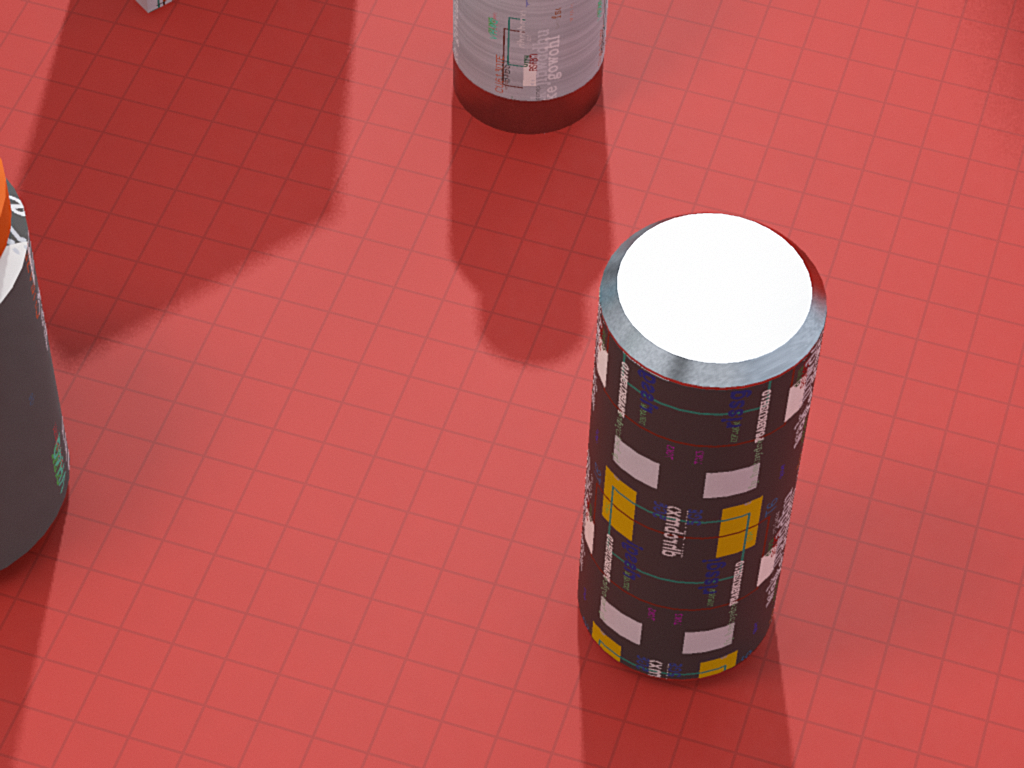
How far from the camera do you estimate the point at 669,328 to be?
0.613 meters

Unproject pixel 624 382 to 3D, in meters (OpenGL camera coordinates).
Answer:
(0.026, 0.000, -0.623)

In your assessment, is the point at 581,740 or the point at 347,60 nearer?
the point at 581,740

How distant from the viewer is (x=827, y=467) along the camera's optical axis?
757 mm

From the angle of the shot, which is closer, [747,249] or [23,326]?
[747,249]

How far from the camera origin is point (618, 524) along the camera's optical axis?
66.5 cm

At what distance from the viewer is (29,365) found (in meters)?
0.683

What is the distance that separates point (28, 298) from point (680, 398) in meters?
0.171

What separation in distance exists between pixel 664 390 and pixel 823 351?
0.585ft

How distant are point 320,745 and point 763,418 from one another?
6.21 inches

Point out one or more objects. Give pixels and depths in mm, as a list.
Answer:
- can (695, 440): 624 mm

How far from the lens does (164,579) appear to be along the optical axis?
2.390ft

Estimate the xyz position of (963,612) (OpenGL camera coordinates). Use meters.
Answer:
(0.122, -0.062, -0.728)

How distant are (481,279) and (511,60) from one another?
6.8cm

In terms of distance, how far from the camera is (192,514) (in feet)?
2.434

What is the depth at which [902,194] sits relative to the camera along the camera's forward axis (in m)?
0.821

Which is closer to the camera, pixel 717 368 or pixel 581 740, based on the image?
pixel 717 368

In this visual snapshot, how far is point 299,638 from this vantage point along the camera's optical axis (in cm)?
71.8
